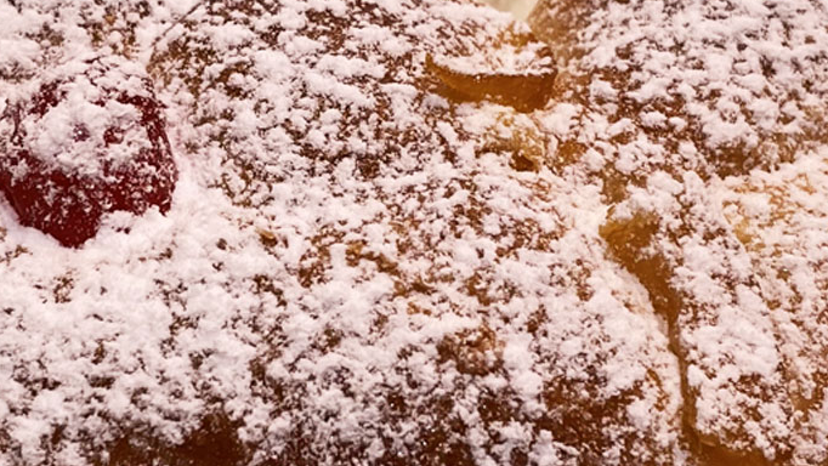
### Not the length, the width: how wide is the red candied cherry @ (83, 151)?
2.5 cm

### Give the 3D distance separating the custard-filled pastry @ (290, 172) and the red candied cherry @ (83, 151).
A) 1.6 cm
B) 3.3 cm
B

